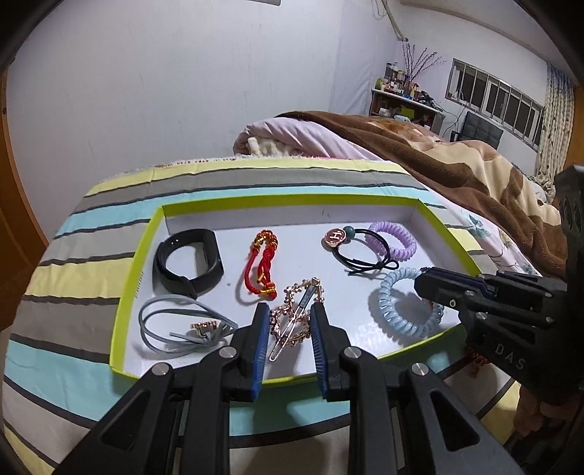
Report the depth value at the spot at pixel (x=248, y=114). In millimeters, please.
1172 millimeters
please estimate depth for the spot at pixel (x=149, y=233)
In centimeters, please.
15.5 centimeters
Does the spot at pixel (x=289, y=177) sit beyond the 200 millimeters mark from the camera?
yes
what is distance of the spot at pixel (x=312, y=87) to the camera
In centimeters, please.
132.4 centimeters
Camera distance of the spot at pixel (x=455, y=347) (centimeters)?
13.2 centimeters
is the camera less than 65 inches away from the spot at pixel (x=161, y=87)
yes
